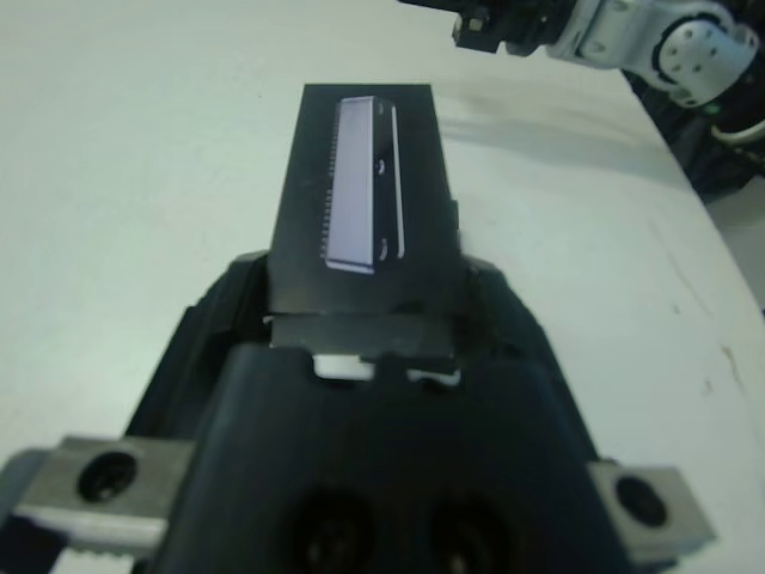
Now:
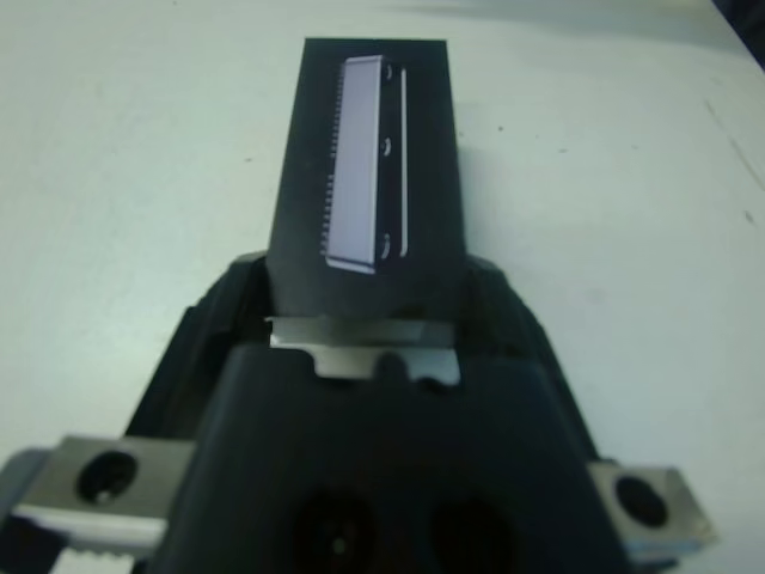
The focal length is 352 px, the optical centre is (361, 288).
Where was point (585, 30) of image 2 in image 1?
[563, 169]
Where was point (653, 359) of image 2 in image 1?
[602, 414]
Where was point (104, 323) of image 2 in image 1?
hidden
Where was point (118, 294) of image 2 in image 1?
hidden
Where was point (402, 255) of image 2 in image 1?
moved
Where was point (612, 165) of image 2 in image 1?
[578, 270]
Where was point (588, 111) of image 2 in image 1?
[562, 229]
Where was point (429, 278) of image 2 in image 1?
moved
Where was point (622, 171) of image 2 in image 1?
[584, 275]
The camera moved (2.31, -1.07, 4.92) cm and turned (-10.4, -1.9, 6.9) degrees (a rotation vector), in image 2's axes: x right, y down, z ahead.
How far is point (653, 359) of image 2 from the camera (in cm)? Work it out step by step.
Same point in image 1: (602, 414)
Lens distortion: small
Corrected for the turn = (602, 414) rotated by (10.4, 1.9, -6.9) degrees = (619, 318)
Shift in y = 318 - 359 = -41 px
Pixels from centre = 318 - 288 = 30 px
Depth = (focal length * move down - pixels from centre * move ahead) / shift = (352 * (-1.07) - 30 * 4.92) / (-41) = (-376.64 - 147.6) / (-41) = -524.24 / (-41) = 12.8 cm
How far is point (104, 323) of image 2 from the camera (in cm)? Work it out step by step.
Same point in image 1: hidden, so can't triangulate
Estimated depth: about 13.3 cm
